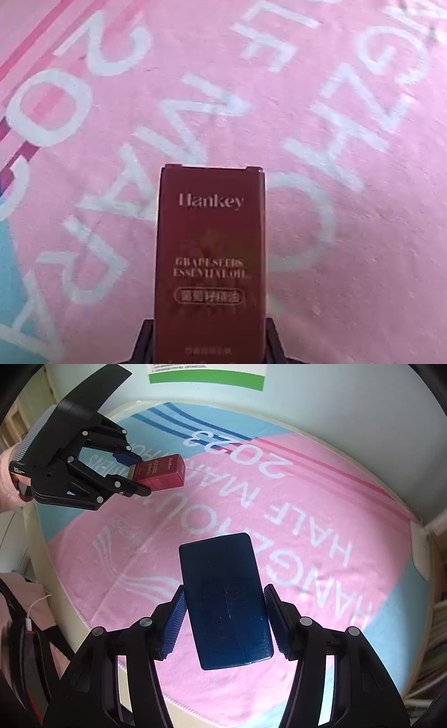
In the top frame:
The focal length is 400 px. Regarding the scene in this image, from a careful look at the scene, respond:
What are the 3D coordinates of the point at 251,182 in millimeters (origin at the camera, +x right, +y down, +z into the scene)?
(7, 0, 108)

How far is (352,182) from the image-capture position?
191 mm

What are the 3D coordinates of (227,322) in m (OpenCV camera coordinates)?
(0.001, 0.034, 0.094)

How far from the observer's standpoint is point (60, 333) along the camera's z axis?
0.575 feet

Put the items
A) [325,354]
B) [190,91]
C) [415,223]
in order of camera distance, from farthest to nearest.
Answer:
[190,91] > [415,223] > [325,354]

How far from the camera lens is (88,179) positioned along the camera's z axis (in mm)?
211

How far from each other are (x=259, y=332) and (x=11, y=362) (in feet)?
0.497

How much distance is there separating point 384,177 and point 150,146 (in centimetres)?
12.3

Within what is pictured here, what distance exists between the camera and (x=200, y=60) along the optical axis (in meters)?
0.237

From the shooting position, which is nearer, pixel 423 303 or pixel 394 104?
pixel 423 303

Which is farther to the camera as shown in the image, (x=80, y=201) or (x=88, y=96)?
(x=88, y=96)

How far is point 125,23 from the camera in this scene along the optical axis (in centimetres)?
26.4

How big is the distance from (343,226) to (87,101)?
0.166 metres

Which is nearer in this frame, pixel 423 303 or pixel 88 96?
pixel 423 303

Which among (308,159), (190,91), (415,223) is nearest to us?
(415,223)

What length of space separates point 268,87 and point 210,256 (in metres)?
0.145

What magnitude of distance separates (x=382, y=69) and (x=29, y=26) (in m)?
0.264

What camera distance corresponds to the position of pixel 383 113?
0.207 meters

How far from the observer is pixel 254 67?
23.0cm

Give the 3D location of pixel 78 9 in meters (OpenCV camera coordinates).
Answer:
(-0.110, -0.139, 0.281)

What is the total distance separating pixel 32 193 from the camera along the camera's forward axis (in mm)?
212

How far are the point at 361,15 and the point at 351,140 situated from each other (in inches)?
4.03

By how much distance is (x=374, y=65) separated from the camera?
22.2 centimetres
